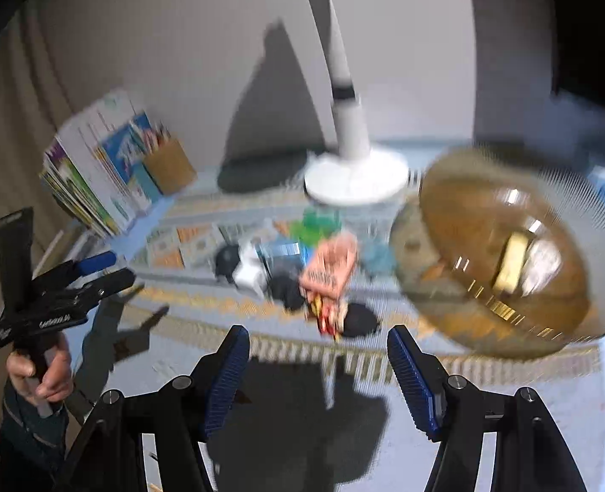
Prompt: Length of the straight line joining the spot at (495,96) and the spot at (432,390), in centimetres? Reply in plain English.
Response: Taking depth into account, the spot at (495,96) and the spot at (432,390) are 44.7 cm apart.

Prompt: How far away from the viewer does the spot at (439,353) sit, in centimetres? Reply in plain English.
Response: The estimated depth of the spot at (439,353) from the camera is 18.6 cm.

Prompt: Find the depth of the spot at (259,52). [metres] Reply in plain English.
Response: The distance between the lens and the spot at (259,52) is 0.351 m.

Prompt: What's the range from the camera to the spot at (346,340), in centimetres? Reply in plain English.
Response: The depth of the spot at (346,340) is 22.1 cm.

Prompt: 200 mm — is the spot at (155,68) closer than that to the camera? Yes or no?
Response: No

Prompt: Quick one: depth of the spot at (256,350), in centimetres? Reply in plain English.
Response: Along the camera's viewing axis, the spot at (256,350) is 23.8 cm out.

